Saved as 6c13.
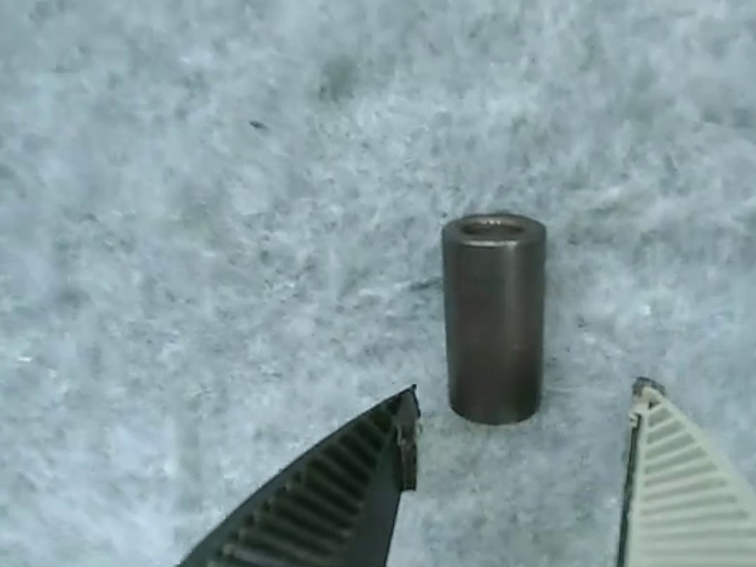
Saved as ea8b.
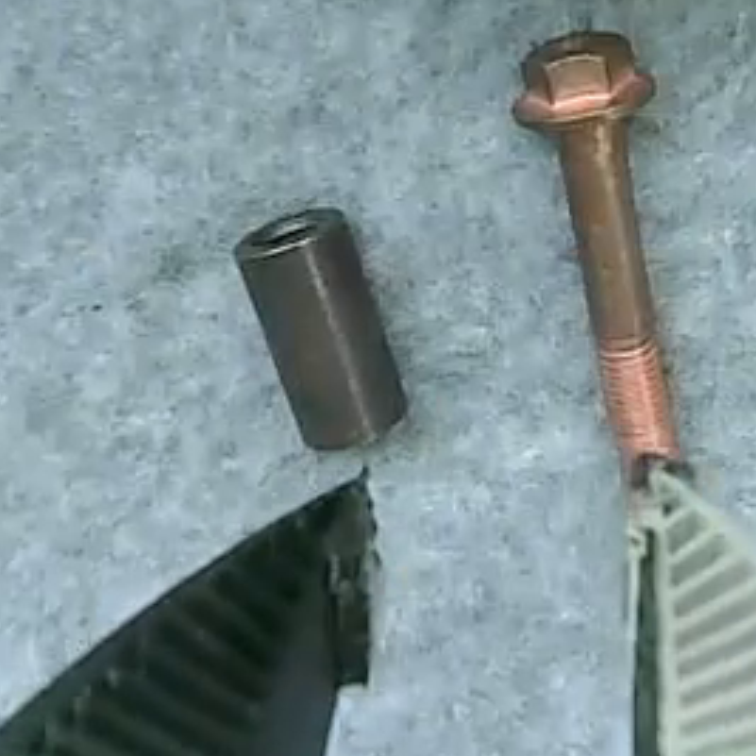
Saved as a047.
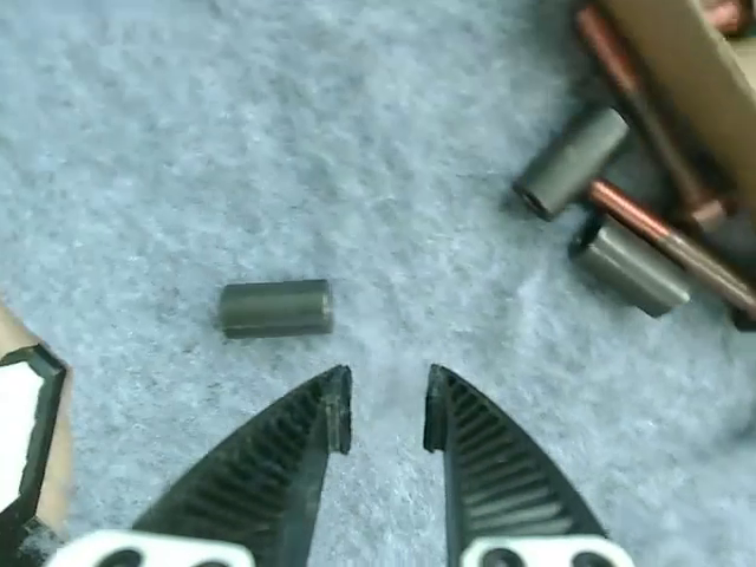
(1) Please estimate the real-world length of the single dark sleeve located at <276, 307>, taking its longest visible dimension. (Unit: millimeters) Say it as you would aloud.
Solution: thirty-seven millimetres
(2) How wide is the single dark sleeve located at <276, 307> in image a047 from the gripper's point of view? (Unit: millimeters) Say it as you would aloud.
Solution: seventeen millimetres
